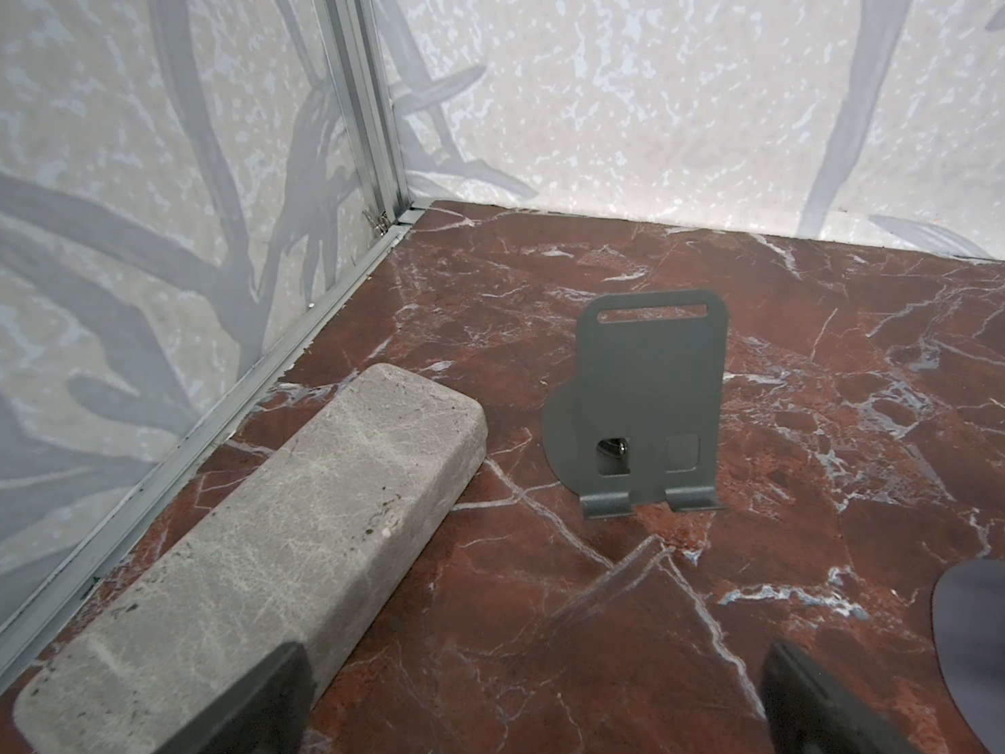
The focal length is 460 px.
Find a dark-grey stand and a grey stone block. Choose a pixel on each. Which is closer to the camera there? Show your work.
Dark-grey stand: pixel (631, 421), depth ~ 18.5 cm
Grey stone block: pixel (291, 566), depth ~ 15.7 cm
Depths: 15.7 < 18.5
Answer: grey stone block
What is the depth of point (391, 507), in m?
0.172
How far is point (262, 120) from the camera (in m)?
0.326
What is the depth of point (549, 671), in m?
0.166
